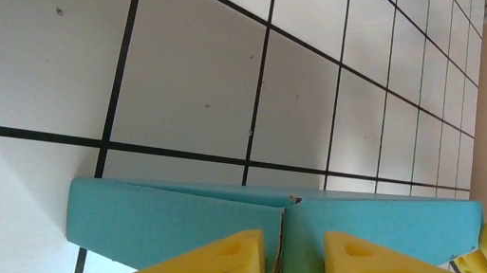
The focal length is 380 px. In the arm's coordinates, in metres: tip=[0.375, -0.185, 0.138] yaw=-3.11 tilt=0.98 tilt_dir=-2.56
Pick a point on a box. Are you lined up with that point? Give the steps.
Box: pixel (221, 219)
Going straight down, the gripper lands at: (290, 248)
Error right in the picture: about -0.005 m
Error up in the picture: about 0.005 m
Picture right, in the arm's axes = (cos(yaw), sin(yaw)) = (cos(-3.11), sin(-3.11)) = (-1.000, -0.032)
Picture up, in the arm's axes = (-sin(yaw), cos(yaw)) = (0.032, -1.000)
Move = error right * picture right + error up * picture up = -0.005 * (-1.000, -0.032) + 0.005 * (0.032, -1.000) = (0.005, -0.005) m
Goal = tip + move = (0.375, -0.185) + (0.005, -0.005) = (0.380, -0.190) m
Length of the move = sqrt(0.005^2 + (-0.005)^2) = 0.007 m
Lined up (within 0.02 m)? 0.007 < 0.02, so yes
